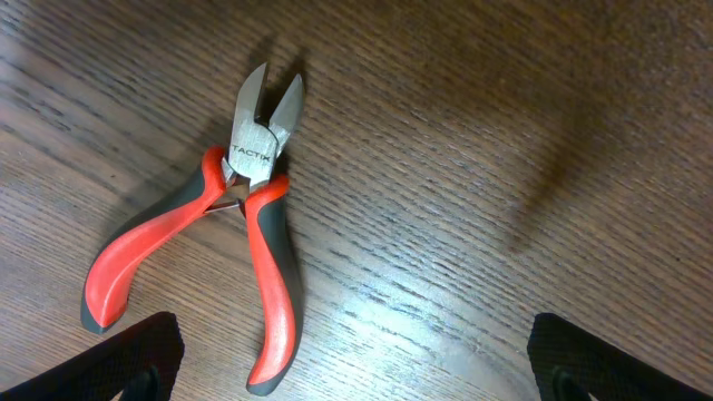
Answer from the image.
Prompt: Would the handle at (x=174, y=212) be on the right or left hand side of a person facing the camera head-on? Return JSON.
Response: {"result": "right"}

Prompt: If air were blown at the handle from the outside inward toward the photo's middle, which way would the handle be pushed, left or right? Return JSON.
Response: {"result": "right"}

